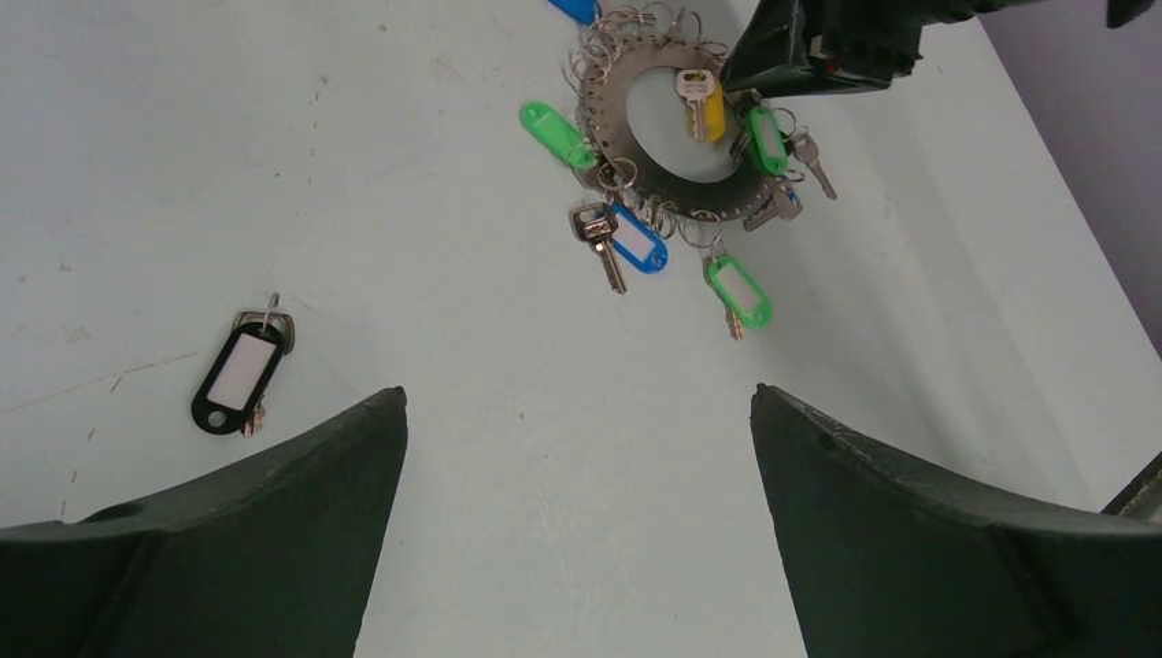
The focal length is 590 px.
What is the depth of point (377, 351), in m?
0.267
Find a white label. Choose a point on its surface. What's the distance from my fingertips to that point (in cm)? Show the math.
Where the fingertips would meet: at (578, 405), depth ≈ 14.9 cm
White label: at (248, 359), depth ≈ 24.1 cm
Forward = object depth − fingertip depth = 24.1 − 14.9 = 9.2 cm
Right of the fingertips ≈ -13.7 cm
Down from the fingertips ≈ -0.7 cm
Straight-line distance = √(forward² + right² + down²) = √(9.2² + (-13.7)² + (-0.7)²) = 16.5 cm
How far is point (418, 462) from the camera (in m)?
0.261
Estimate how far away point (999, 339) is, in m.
0.453
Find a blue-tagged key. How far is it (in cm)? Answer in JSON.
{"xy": [639, 246], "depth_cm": 33.8}
